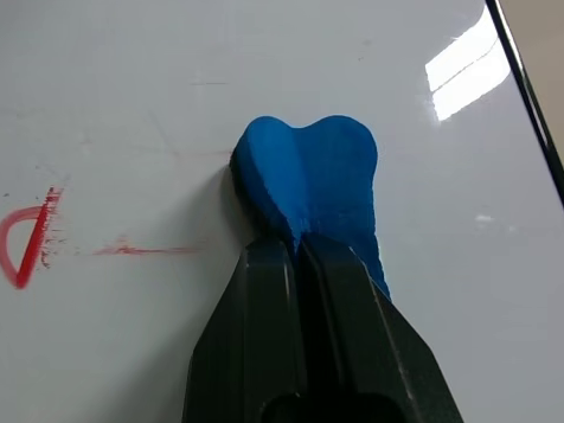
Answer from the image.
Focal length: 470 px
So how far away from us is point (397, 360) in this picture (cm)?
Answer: I'd estimate 6.5cm.
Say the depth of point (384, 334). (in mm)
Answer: Around 67mm.
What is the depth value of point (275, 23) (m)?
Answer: It's roughly 0.137m from the lens.
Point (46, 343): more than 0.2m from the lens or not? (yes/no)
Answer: No.
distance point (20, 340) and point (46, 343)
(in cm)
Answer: ~0.5cm
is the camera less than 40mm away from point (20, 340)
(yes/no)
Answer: No.
